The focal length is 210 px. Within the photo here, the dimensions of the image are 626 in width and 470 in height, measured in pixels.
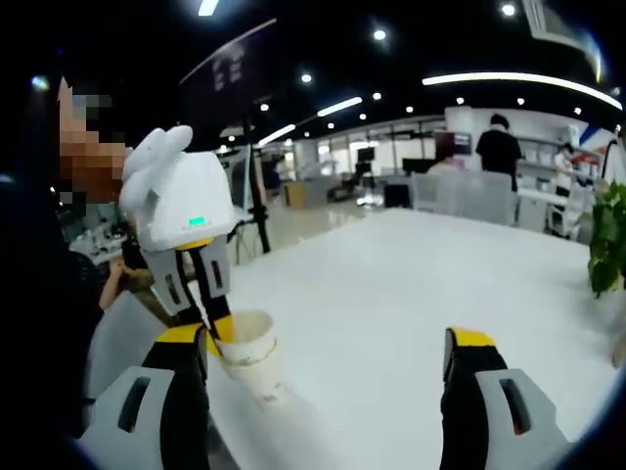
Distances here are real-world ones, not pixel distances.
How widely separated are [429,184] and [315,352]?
6.652 feet

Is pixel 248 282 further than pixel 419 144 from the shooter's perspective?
No

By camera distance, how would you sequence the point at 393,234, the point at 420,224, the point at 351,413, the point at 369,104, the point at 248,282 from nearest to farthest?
1. the point at 351,413
2. the point at 248,282
3. the point at 393,234
4. the point at 420,224
5. the point at 369,104

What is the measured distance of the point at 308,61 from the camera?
7.634ft

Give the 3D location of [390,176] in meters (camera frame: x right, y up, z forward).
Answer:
(1.679, 1.530, 4.792)

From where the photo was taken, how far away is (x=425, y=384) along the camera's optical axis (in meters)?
0.208

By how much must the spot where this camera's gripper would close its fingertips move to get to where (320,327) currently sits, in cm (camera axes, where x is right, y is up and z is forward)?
(-1.6, -11.0, 23.5)

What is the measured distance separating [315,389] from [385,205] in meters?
4.791

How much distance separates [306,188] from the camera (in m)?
5.395

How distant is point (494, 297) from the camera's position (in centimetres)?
33.3

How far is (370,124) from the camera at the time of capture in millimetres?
5178

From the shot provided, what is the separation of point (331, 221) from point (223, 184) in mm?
4192

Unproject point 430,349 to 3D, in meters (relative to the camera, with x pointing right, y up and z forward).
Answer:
(0.174, -0.178, 0.267)

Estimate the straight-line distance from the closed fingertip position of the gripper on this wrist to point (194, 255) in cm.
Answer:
13.3

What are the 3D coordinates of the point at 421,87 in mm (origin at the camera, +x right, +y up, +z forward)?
(2080, 3198, 3165)

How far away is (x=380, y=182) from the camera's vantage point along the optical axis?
522.2 centimetres

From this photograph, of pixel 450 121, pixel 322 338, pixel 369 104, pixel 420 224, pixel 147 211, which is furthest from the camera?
pixel 369 104

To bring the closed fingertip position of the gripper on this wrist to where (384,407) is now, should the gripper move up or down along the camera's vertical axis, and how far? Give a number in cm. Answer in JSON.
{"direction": "down", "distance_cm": 16.0}

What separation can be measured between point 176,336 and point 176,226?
0.058 metres

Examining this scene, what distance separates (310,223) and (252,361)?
4128mm

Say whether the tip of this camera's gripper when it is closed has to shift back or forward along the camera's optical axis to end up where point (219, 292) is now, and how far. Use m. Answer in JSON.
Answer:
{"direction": "forward", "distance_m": 0.044}

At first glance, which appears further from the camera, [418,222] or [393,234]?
[418,222]

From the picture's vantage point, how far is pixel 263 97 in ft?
1.743

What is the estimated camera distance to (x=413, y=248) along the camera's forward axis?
650 millimetres

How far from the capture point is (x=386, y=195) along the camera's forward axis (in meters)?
4.610

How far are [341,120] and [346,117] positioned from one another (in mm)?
171

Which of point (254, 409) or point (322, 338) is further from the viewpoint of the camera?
point (322, 338)
